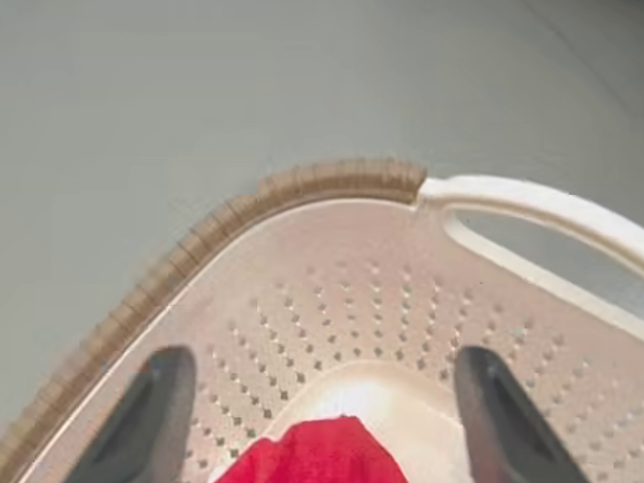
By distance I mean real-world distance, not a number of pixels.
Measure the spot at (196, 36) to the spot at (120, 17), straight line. 2.5 inches
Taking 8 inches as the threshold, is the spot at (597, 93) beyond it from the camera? Yes
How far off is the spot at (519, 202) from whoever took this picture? 8.3 inches
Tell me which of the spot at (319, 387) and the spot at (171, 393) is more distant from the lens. The spot at (319, 387)
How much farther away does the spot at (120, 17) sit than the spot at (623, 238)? 12.6 inches
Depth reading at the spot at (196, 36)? 19.6 inches
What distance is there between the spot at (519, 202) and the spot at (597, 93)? 10.3 inches
